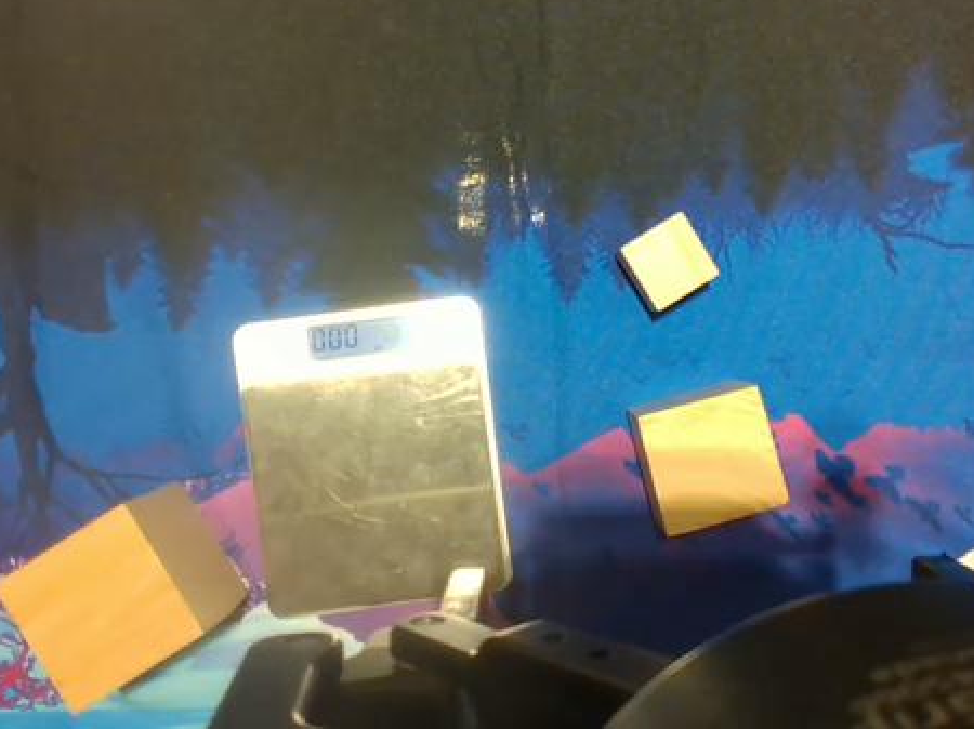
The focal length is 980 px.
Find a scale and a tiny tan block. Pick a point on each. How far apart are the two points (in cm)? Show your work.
Scale: at (362, 379), depth ≈ 41.3 cm
Tiny tan block: at (669, 264), depth ≈ 39.5 cm
Offset across the image ≈ 13.6 cm
Depth offset = 41.3 - 39.5 = 1.8 cm
Distance = √(offset across the image² + depth offset²) = √(13.6² + 1.8²) = 13.7 cm
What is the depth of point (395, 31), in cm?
42.3
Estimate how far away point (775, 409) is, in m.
0.43
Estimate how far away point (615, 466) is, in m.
0.43
